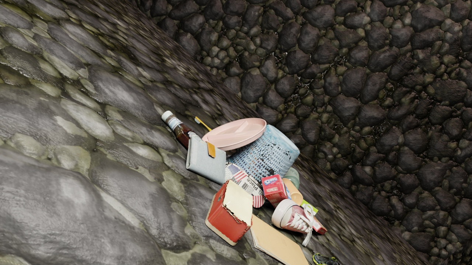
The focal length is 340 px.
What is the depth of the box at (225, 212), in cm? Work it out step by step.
Edge pixels: (247, 192), (215, 233)
Real size ≈ 11.9 cm
Apparent size = sqrt((247 - 215)^2 + (233 - 192)^2) = 52 px
Distance = focal length * real size / apparent size = 340 * 11.9 / 52 = 77.8 cm
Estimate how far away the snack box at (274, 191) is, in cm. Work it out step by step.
Edge pixels: (261, 178), (276, 206)
Real size ≈ 9.9 cm
Apparent size = sqrt((276 - 261)^2 + (206 - 178)^2) = 32 px
Distance = focal length * real size / apparent size = 340 * 9.9 / 32 = 105.2 cm
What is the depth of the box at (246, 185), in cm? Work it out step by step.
Edge pixels: (225, 164), (264, 202)
Real size ≈ 16.2 cm
Apparent size = sqrt((264 - 225)^2 + (202 - 164)^2) = 54 px
Distance = focal length * real size / apparent size = 340 * 16.2 / 54 = 102.0 cm
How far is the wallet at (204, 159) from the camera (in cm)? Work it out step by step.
Edge pixels: (189, 133), (222, 184)
Real size ≈ 16.9 cm
Apparent size = sqrt((222 - 189)^2 + (184 - 133)^2) = 61 px
Distance = focal length * real size / apparent size = 340 * 16.9 / 61 = 94.2 cm
